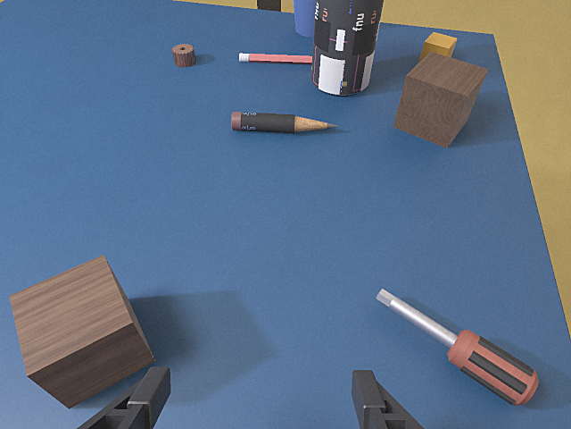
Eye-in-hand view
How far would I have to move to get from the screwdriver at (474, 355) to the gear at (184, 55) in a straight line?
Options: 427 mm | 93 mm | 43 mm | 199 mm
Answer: 427 mm
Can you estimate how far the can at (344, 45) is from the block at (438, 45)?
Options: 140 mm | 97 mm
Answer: 140 mm
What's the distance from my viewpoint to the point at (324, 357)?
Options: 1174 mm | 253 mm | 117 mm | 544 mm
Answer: 253 mm
